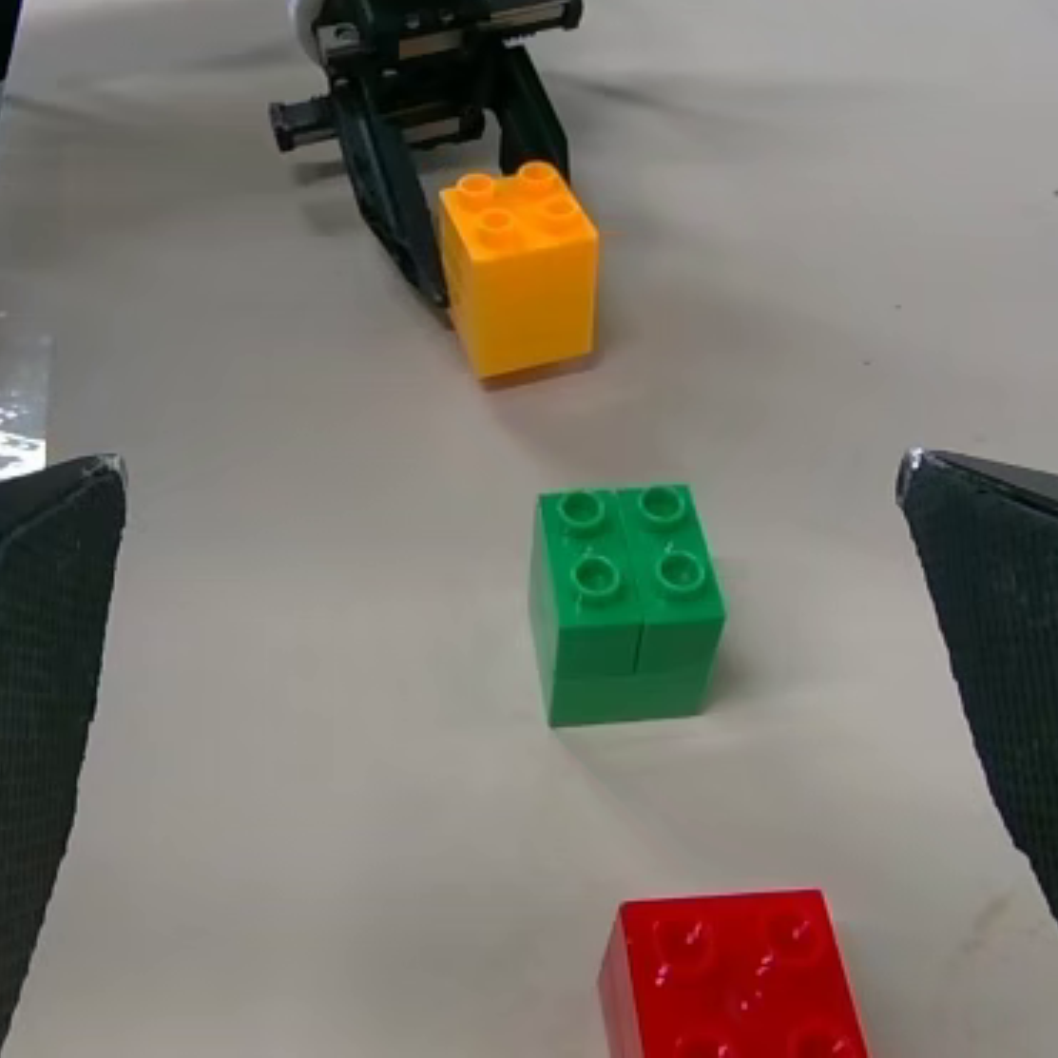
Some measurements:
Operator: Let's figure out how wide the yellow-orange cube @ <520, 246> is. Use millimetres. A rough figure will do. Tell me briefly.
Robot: Close to 38 mm.
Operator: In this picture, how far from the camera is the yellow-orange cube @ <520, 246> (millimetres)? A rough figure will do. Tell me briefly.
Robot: Close to 273 mm.
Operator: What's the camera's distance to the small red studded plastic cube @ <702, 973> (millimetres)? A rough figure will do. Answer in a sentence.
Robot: Its depth is about 167 mm.
